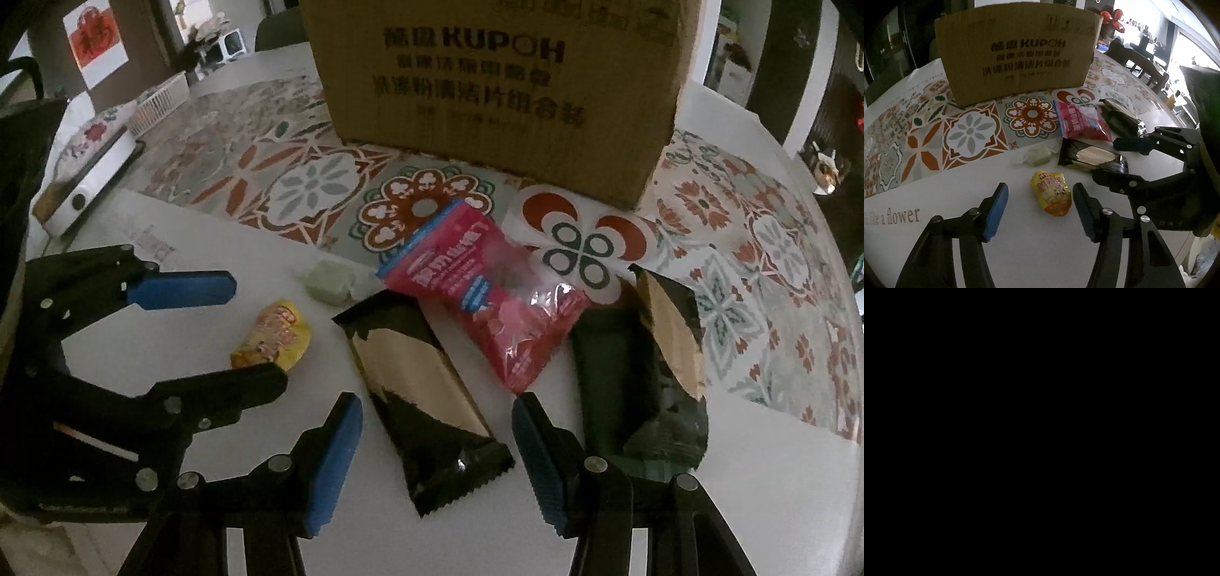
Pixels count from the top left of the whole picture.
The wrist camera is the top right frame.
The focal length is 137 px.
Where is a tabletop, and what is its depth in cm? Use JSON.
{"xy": [1019, 255], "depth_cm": 9.7}
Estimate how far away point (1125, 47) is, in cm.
43.4
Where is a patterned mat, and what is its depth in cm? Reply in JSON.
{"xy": [930, 133], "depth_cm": 16.0}
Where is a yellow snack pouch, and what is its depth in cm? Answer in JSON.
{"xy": [1050, 195], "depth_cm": 11.5}
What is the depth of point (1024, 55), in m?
0.15
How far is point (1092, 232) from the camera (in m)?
0.06
